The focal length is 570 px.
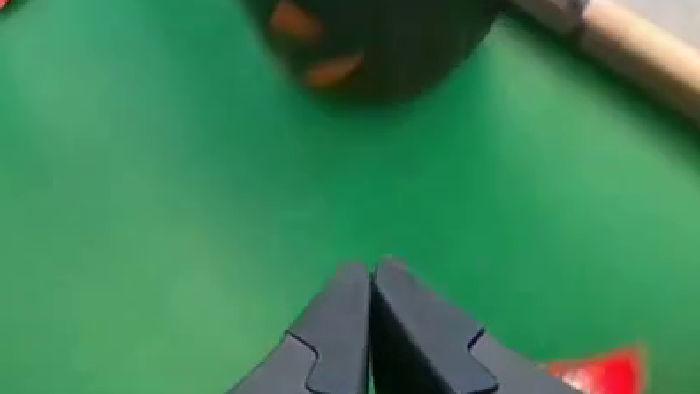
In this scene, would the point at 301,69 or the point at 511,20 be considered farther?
the point at 511,20

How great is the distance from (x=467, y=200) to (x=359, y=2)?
0.12m

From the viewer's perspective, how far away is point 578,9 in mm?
347

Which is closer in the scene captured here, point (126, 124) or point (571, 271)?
point (571, 271)

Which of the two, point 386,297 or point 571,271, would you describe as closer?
point 386,297

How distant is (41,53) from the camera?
1.423 feet

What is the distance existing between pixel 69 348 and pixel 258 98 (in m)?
0.19

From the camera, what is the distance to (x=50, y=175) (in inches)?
14.71

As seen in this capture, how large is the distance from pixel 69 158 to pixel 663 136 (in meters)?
0.37

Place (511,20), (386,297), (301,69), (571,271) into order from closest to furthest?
(386,297)
(571,271)
(301,69)
(511,20)

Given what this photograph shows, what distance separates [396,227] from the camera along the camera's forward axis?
32.0cm

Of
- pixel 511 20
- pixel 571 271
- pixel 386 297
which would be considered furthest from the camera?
pixel 511 20

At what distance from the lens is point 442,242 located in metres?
0.31

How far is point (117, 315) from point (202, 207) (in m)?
0.08

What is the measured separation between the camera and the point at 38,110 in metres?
0.41

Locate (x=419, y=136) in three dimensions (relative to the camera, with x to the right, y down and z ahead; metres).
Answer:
(0.041, -0.036, 0.346)

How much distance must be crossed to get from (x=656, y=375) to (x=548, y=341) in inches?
1.84

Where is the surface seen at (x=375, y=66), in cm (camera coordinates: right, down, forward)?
(1.3, -7.0, 30.6)

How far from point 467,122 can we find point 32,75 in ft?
1.07

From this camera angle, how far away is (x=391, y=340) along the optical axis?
83mm

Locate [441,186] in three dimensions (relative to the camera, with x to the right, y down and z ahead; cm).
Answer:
(5.1, -0.6, 32.9)

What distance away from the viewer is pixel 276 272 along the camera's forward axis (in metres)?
0.32

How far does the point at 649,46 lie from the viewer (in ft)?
1.08
